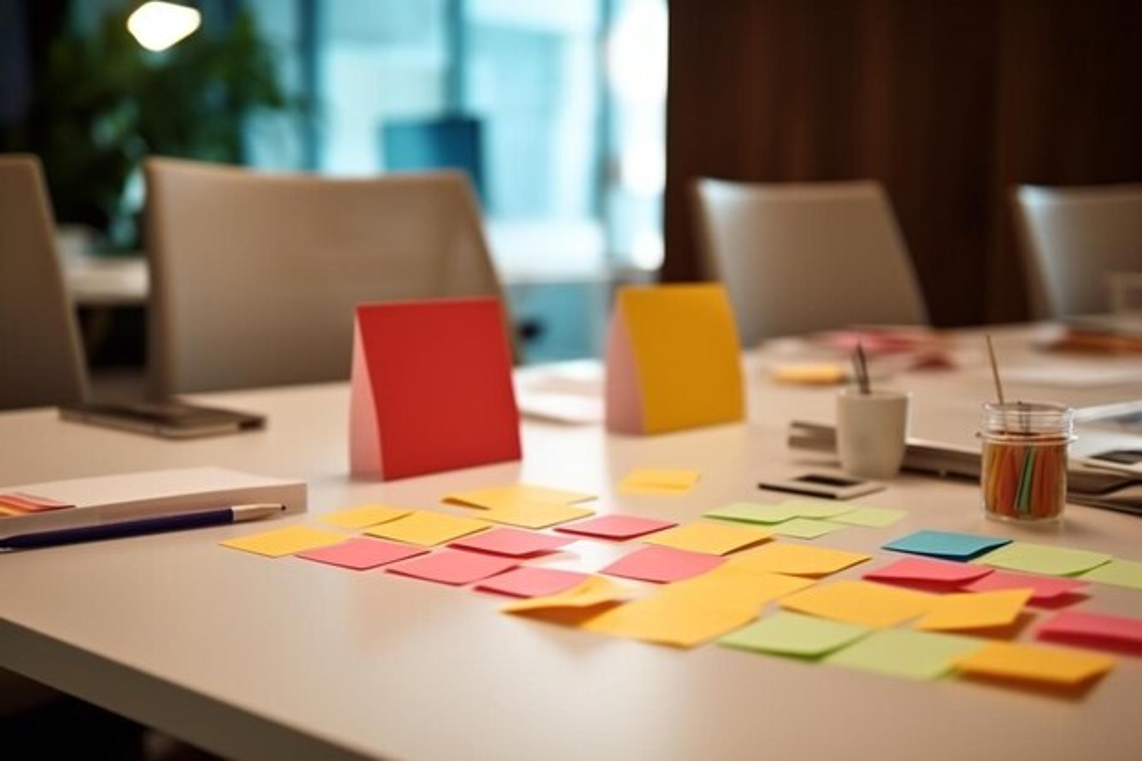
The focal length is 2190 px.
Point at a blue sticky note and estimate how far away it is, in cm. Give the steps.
Position in the image: (945, 544)
Edges: (885, 544), (1009, 542)
Span in the image = √((1009 - 885)² + (544 - 542)²) = 124 px
Real span ≈ 7.4 cm
Distance from the camera = focal length · real span / span in the image = 2190 · 7.4 / 124 = 130.7 cm
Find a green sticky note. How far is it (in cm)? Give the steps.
Position in the image: (905, 654)
Edges: (825, 659), (986, 643)
Span in the image = √((986 - 825)² + (659 - 643)²) = 162 px
Real span ≈ 8.2 cm
Distance from the camera = focal length · real span / span in the image = 2190 · 8.2 / 162 = 110.9 cm
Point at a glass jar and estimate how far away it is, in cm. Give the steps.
Position in the image: (1024, 460)
Edges: (1020, 519), (1029, 402)
Span in the image = √((1029 - 1020)² + (519 - 402)²) = 117 px
Real span ≈ 7.5 cm
Distance from the camera = focal length · real span / span in the image = 2190 · 7.5 / 117 = 140.4 cm
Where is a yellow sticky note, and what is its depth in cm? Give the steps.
Position in the image: (670, 621)
Edges: (582, 625), (756, 615)
Span in the image = √((756 - 582)² + (625 - 615)²) = 174 px
Real span ≈ 9.2 cm
Distance from the camera = focal length · real span / span in the image = 2190 · 9.2 / 174 = 115.8 cm
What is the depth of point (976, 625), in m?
1.138
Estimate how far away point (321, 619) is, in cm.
117.0
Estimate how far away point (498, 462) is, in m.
1.599
